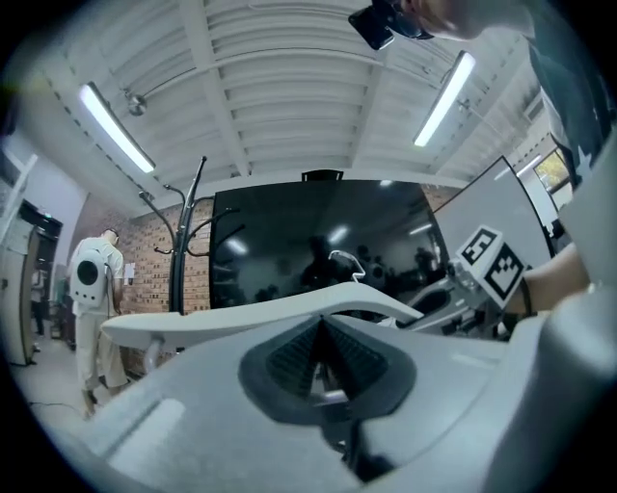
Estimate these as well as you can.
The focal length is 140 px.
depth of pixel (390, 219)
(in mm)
647 millimetres
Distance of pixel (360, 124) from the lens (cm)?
133.0 centimetres
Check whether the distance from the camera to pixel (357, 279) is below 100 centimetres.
yes
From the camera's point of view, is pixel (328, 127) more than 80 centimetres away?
yes
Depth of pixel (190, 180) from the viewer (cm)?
168.4 centimetres
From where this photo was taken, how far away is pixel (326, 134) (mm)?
1487 millimetres
